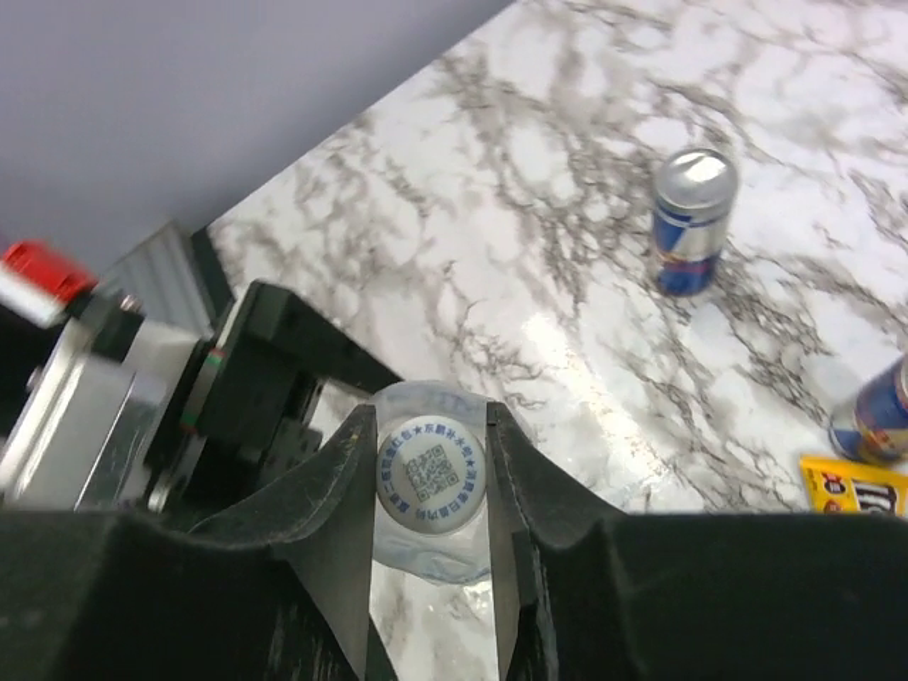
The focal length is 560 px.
Relative to the yellow snack packet located at (840,485), is the camera's pointing error a rightward one? No.
If the image were rotated 180 degrees, which side would the yellow snack packet located at (840,485) be on, right or left? Left.
If the rule is 'grab the marble unless it is closer to the camera than the yellow snack packet located at (840,485)', should the marble be grabbed? Yes.
Using top-left origin pixel coordinates, which of the marble or the small whitish bottle cap located at (430,481) has the maximum vertical coordinate? The small whitish bottle cap.
